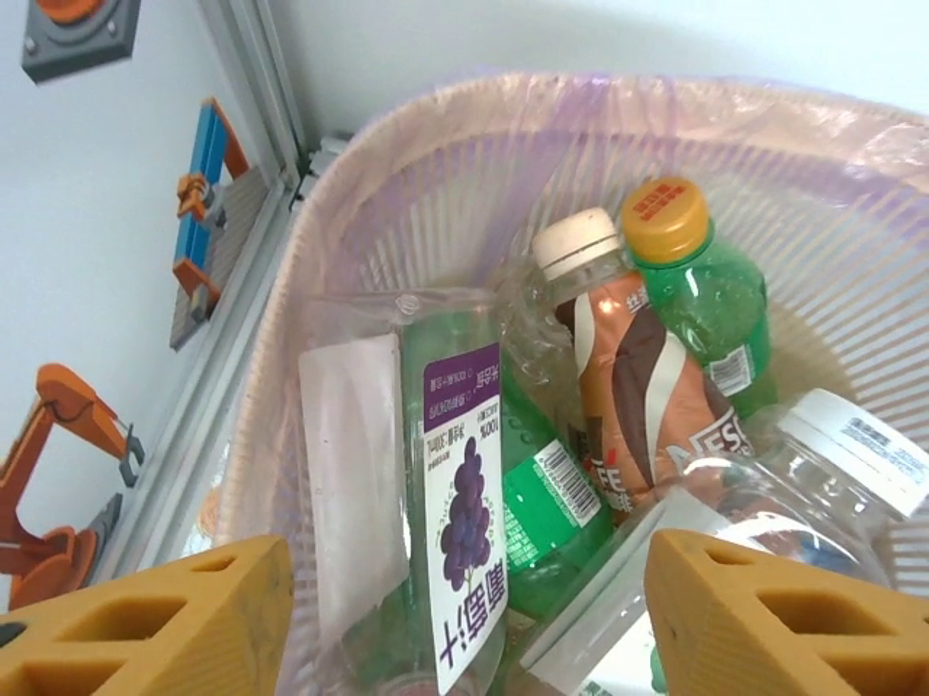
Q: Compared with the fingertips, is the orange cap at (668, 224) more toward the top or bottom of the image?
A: top
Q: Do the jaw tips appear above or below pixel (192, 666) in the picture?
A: above
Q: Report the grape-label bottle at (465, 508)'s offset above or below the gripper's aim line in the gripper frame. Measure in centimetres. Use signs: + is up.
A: -5
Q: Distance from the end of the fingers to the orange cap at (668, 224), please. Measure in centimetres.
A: 15
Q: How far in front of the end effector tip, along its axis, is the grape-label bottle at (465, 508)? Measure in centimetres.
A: 7
